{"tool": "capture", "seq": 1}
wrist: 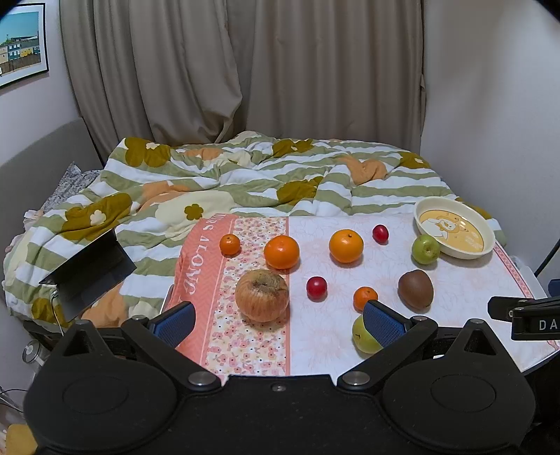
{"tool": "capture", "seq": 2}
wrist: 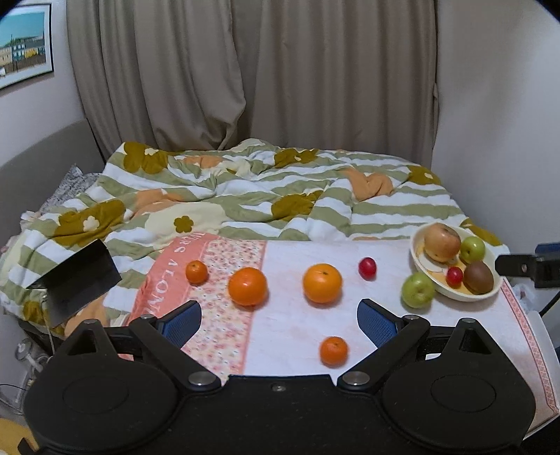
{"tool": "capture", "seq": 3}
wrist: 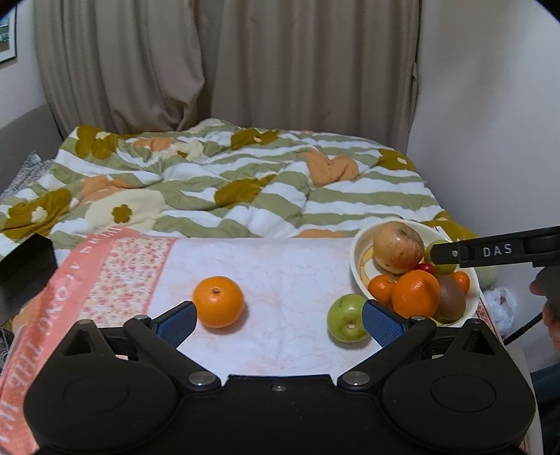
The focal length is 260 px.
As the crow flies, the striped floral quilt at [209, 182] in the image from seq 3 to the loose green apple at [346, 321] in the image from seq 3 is 71.0cm.
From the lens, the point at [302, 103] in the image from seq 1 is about 140.1cm away.
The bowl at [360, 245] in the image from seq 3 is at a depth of 35.7cm.
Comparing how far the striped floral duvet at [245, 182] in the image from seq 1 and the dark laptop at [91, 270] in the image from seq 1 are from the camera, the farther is the striped floral duvet.
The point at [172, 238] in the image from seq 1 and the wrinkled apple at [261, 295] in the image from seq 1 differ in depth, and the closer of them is the wrinkled apple at [261, 295] in the image from seq 1.
